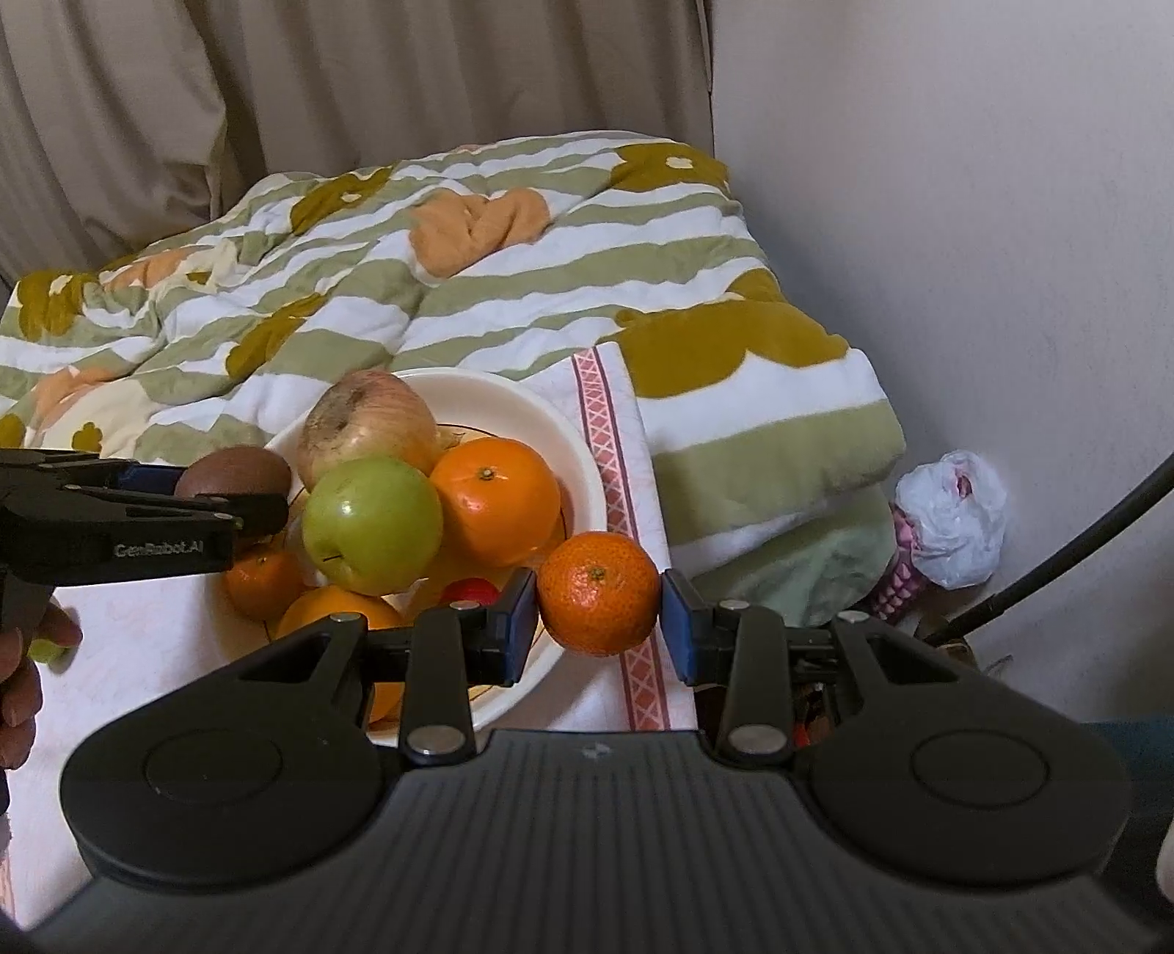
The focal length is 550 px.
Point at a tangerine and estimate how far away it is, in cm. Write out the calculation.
Pixel: (599, 593)
Endpoints: (598, 531), (598, 657)
Apparent size = 657 - 531 = 126 px
Actual size ≈ 3.1 cm
Distance = focal length × actual size / apparent size = 550 × 3.1 / 126 = 13.5 cm
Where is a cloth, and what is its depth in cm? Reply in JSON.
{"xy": [639, 683], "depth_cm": 20.3}
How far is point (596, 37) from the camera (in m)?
1.010
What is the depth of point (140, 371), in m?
0.646
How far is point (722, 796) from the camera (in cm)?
4.7
